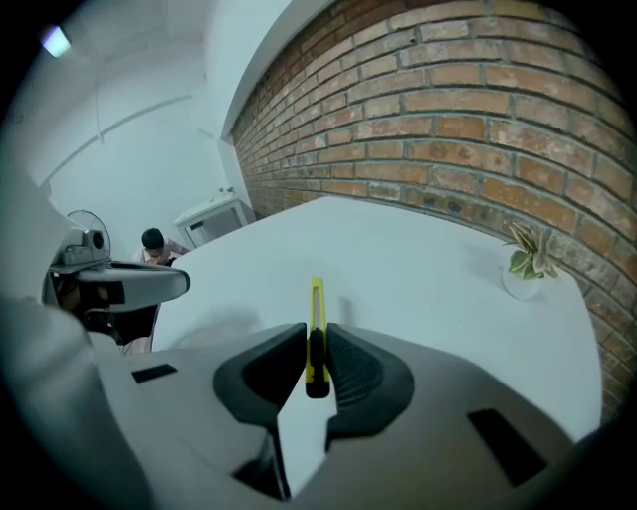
If I'm looking through this camera, how far away is the white table at x=417, y=268? Answer absent if you can't see it.

204 mm.

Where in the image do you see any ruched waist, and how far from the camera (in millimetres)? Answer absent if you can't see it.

absent

